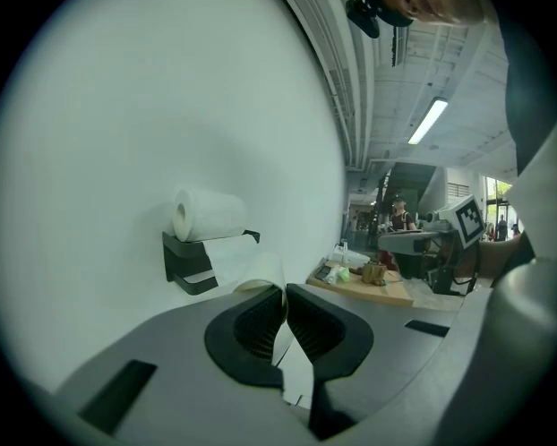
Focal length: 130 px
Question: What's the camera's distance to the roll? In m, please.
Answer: I'd estimate 0.205 metres.

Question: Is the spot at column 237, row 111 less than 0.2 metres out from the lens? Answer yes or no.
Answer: No.

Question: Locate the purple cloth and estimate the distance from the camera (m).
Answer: I don't see any purple cloth in this image.

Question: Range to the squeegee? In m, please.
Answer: I don't see the squeegee anywhere in the frame.

